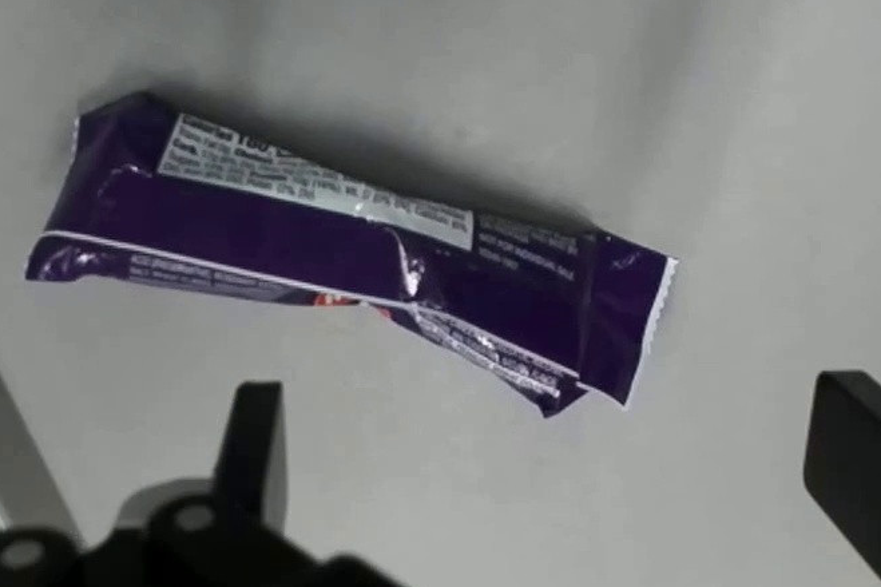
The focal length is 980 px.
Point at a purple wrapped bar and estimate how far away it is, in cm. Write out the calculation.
Location: (342, 238)
Endpoints: (65, 180), (651, 334)
Size in pixels = sqrt((651 - 65)^2 + (334 - 180)^2) = 606 px
Actual size ≈ 14.2 cm
Distance from the camera = focal length * actual size / size in pixels = 980 * 14.2 / 606 = 23.0 cm
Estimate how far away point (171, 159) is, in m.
0.213
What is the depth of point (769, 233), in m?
0.243
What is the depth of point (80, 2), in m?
0.217
